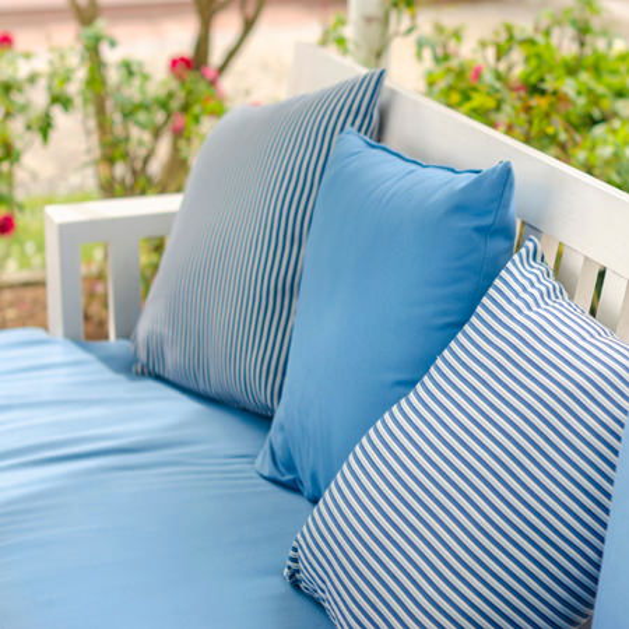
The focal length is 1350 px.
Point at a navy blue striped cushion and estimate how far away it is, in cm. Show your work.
Pixel: (246, 245)
Edge pixels: (188, 387), (308, 94)
Apparent span = √((308 - 188)² + (387 - 94)²) = 317 px
Physical span ≈ 43.5 cm
Distance from the camera = focal length · physical span / apparent span = 1350 · 43.5 / 317 = 185.3 cm
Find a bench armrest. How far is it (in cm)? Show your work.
Pixel: (120, 256)
Edge pixels: (53, 334), (137, 197)
Apparent span = √((137 - 53)² + (334 - 197)²) = 161 px
Physical span ≈ 24.9 cm
Distance from the camera = focal length · physical span / apparent span = 1350 · 24.9 / 161 = 208.8 cm
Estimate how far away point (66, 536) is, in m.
1.626
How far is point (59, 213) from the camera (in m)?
2.072
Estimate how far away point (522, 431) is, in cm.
139.4
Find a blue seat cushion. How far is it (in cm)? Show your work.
Pixel: (380, 295)
Edge pixels: (288, 485), (445, 169)
Apparent span = √((445 - 288)² + (485 - 169)²) = 353 px
Physical span ≈ 41.6 cm
Distance from the camera = focal length · physical span / apparent span = 1350 · 41.6 / 353 = 159.1 cm
